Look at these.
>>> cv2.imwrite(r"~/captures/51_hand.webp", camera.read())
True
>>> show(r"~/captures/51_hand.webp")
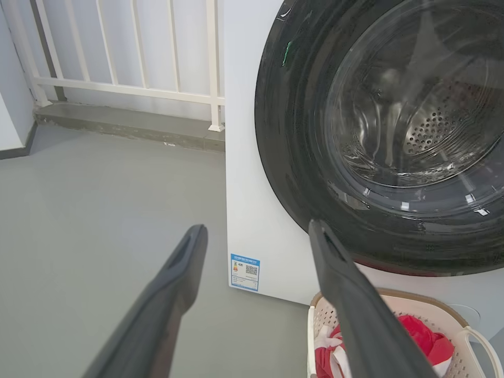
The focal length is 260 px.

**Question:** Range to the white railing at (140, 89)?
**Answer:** 111.9 centimeters

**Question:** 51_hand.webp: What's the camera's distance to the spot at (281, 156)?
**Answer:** 35.4 centimeters

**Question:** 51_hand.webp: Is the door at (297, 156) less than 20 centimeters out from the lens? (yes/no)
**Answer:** no

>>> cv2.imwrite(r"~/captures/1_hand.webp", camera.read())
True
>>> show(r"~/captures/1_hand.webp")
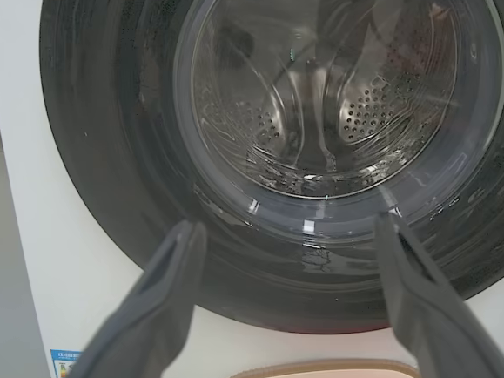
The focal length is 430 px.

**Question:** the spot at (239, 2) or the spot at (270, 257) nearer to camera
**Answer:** the spot at (239, 2)

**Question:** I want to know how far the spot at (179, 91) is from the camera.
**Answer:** 36.0 centimeters

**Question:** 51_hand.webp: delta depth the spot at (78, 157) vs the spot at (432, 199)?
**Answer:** 71.3 centimeters

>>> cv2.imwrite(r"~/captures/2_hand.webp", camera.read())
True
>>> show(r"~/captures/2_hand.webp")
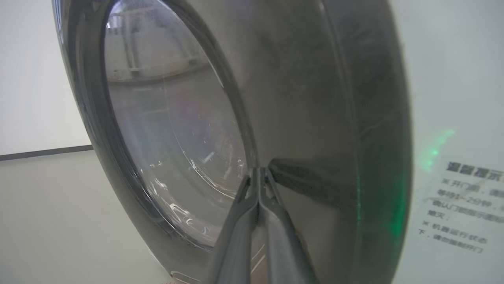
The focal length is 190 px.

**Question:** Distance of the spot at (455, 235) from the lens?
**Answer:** 7.9 centimeters

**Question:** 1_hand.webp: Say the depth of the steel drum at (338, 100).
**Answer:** 38.5 centimeters

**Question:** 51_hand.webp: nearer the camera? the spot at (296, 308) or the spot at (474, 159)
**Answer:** the spot at (474, 159)

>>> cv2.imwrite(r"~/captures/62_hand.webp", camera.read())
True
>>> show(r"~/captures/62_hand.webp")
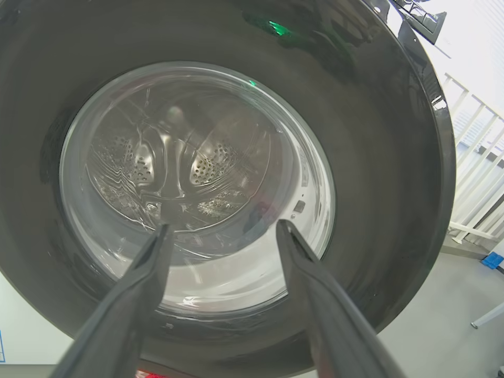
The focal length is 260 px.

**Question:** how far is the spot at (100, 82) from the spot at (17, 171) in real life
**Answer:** 11.7 centimeters

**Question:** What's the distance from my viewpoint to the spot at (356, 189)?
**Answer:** 24.8 centimeters

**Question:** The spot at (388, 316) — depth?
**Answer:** 27.4 centimeters

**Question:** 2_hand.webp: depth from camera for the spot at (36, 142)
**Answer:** 95.6 centimeters

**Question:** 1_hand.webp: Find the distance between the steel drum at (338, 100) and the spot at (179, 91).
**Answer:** 14.3 centimeters

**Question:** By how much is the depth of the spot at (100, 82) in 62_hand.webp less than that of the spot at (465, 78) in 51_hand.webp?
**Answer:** 7.0 centimeters

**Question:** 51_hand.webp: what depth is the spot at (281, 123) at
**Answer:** 33.1 centimeters

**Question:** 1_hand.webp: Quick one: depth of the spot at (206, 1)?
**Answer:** 32.2 centimeters

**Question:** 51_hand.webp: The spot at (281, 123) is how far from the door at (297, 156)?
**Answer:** 5.6 centimeters

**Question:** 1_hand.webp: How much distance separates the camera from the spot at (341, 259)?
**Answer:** 41.0 centimeters

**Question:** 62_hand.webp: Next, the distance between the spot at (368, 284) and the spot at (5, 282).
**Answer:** 43.6 centimeters

